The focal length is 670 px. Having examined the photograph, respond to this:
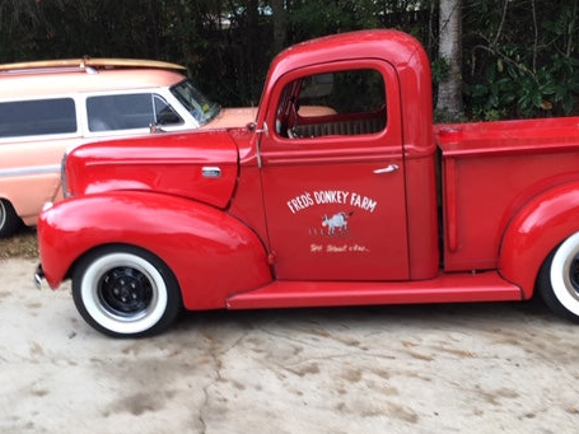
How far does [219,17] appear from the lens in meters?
10.3

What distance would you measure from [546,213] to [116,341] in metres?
2.82

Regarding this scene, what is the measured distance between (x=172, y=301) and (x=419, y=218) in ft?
5.39

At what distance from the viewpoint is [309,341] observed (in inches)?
163

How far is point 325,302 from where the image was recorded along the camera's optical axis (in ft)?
13.4

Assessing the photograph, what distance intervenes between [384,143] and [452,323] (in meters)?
1.25

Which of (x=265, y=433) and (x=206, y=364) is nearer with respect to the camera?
(x=265, y=433)

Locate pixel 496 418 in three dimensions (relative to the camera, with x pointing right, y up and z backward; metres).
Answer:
(1.00, -0.97, -3.18)

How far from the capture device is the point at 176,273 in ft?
13.7

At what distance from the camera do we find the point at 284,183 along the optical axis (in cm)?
414

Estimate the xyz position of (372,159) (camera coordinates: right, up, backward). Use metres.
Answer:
(0.50, 0.34, -3.97)

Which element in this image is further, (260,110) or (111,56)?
(111,56)

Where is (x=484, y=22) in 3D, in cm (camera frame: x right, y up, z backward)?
(268, 268, -904)

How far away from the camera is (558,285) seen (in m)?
3.95

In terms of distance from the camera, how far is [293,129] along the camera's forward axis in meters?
4.40

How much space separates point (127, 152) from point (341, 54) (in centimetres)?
157

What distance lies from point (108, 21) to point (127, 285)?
7.02 meters

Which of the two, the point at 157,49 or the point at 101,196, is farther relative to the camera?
the point at 157,49

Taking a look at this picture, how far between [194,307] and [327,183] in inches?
45.4

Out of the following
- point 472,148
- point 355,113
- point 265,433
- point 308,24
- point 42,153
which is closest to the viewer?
point 265,433

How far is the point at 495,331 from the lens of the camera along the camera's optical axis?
406 centimetres

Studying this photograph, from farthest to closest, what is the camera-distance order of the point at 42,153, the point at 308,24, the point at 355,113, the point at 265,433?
the point at 308,24 → the point at 42,153 → the point at 355,113 → the point at 265,433

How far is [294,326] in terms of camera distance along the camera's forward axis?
4.39 m
